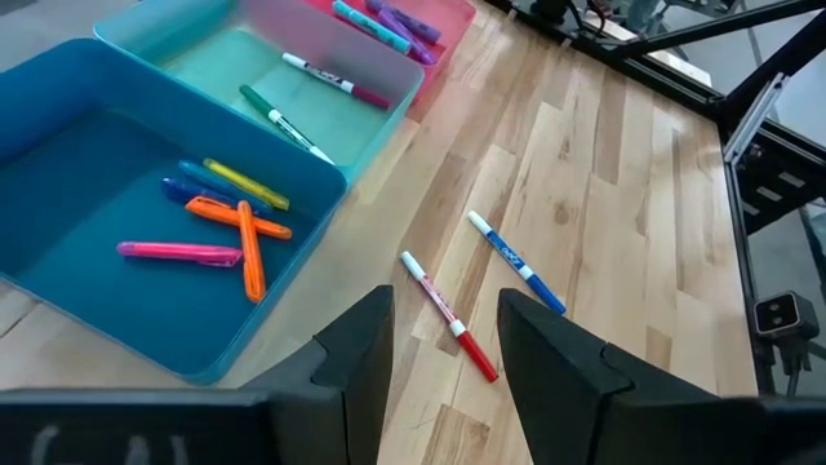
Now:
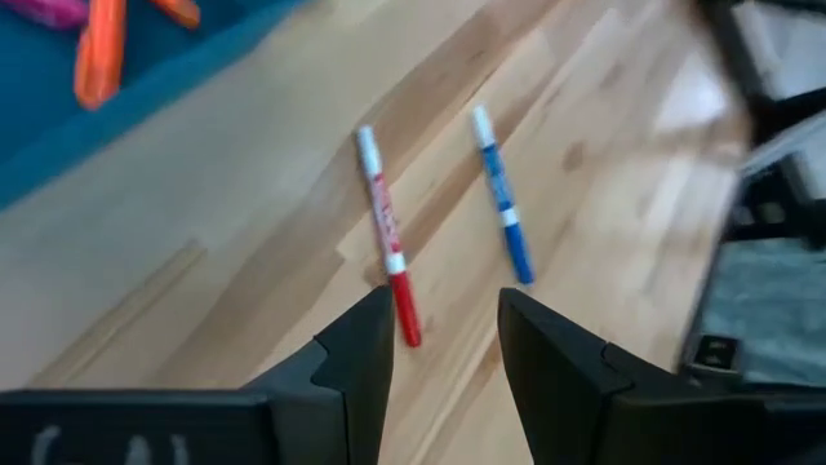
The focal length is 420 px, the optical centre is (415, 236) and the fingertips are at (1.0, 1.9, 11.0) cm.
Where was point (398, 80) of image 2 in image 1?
[412, 217]
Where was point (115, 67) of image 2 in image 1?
[261, 276]
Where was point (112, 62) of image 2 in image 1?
[260, 274]
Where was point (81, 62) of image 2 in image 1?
[247, 279]
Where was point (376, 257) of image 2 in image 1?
[443, 328]
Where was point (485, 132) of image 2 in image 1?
[483, 224]
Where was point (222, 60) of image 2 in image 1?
[310, 249]
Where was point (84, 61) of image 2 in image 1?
[248, 278]
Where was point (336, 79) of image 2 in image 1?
[374, 233]
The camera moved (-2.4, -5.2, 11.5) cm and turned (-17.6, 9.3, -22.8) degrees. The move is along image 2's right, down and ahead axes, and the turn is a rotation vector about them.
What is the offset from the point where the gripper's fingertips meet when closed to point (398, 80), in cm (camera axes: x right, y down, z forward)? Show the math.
Same point in image 1: (412, 217)
Lens distortion: small
Corrected for the turn = (412, 217) rotated by (17.6, -9.3, 22.8) degrees = (377, 70)
Parallax in x = 377 - 398 = -21 px
Pixels from centre = 377 - 415 = -38 px
Depth = (focal length * move right - pixels from centre * move ahead) / parallax = (420 * (-2.4) - (-38) * 11.5) / (-21) = (-1008 - (-437)) / (-21) = -571 / (-21) = 27.2 cm
Right of the camera = (x - centre x) * depth / focal length = (398 - 415) * 27.2 / 420 = -1.1 cm
Down from the camera = (y - centre y) * depth / focal length = (80 - 236) * 27.2 / 420 = -10.1 cm
From the fingertips = (right, down, depth) - fingertips = (-1.1, -10.1, 27.2) - (1.0, 1.9, 11.0) = (-2.1, -12.0, 16.2) cm
Would closing now pinch that exact spot? no
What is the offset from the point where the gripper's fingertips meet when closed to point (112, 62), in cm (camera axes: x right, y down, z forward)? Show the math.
Same point in image 1: (260, 274)
Lens distortion: small
Corrected for the turn = (260, 274) rotated by (17.6, -9.3, 22.8) degrees = (193, 57)
Parallax in x = 193 - 112 = 81 px
Pixels from centre = 193 - 415 = -222 px
Depth = (focal length * move right - pixels from centre * move ahead) / parallax = (420 * (-2.4) - (-222) * 11.5) / 81 = (-1008 - (-2553)) / 81 = 1545 / 81 = 19.1 cm
Right of the camera ≈ -14.0 cm
Down from the camera ≈ -8.0 cm
From the fingertips = (right, down, depth) - fingertips = (-14.0, -8.0, 19.1) - (1.0, 1.9, 11.0) = (-15.0, -9.9, 8.1) cm
Would closing now pinch that exact spot? no
